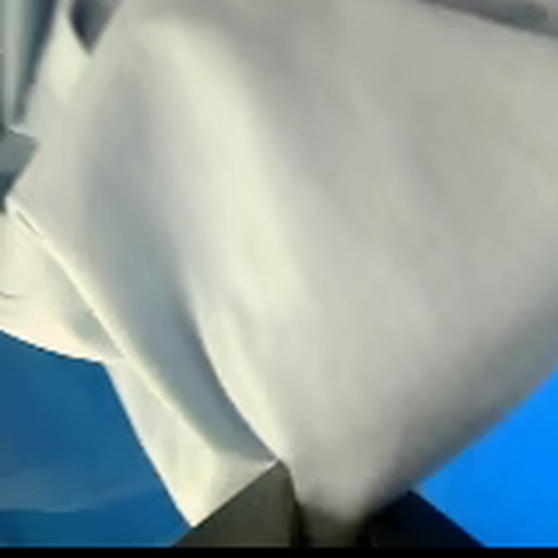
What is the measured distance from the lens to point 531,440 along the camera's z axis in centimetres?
21.0

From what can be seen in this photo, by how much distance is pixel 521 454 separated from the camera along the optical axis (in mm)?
213

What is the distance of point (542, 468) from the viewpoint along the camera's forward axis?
0.21 meters

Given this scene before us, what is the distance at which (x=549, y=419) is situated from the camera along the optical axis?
0.21 m
